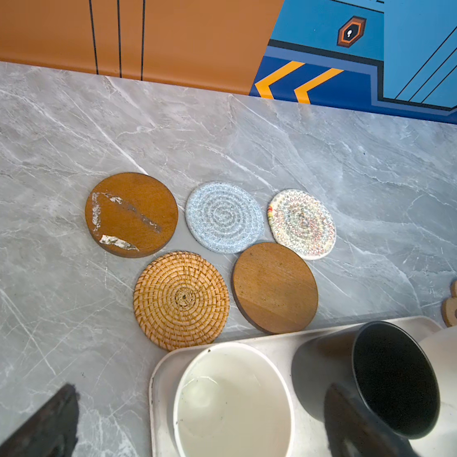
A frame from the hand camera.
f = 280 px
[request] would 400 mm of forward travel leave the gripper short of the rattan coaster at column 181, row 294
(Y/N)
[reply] N
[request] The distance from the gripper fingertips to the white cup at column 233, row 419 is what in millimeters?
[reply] 198 mm
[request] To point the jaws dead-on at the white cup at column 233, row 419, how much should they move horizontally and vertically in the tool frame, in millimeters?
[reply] 30 mm right, 168 mm down
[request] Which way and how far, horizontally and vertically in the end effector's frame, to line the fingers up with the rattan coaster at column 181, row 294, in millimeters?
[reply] 21 mm left, 101 mm down
